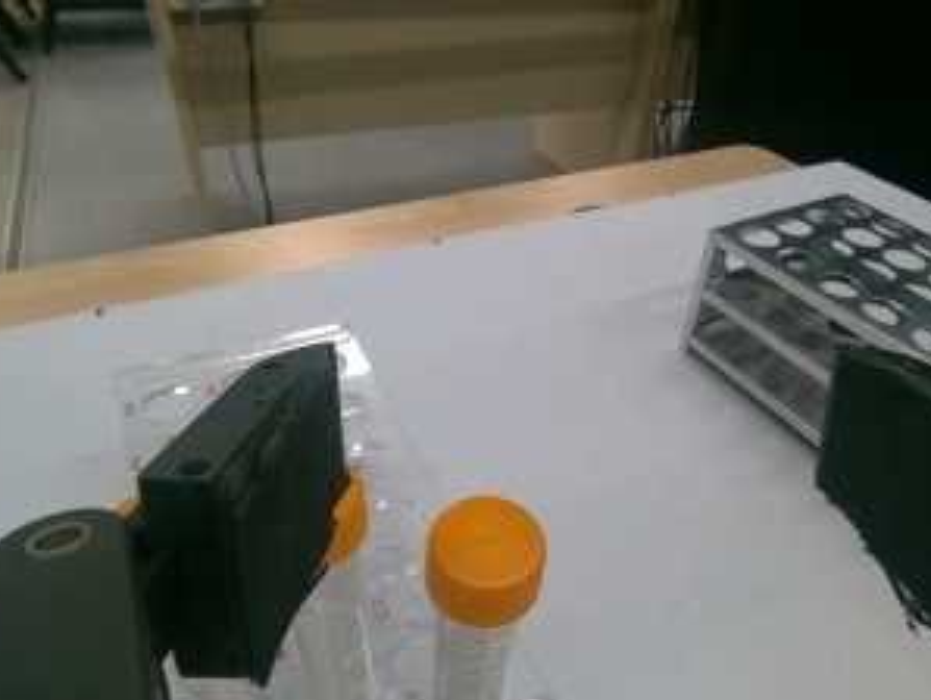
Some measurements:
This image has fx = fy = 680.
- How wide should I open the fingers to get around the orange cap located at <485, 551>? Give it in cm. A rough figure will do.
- 2 cm.
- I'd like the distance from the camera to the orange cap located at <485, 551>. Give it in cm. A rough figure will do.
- 12 cm.
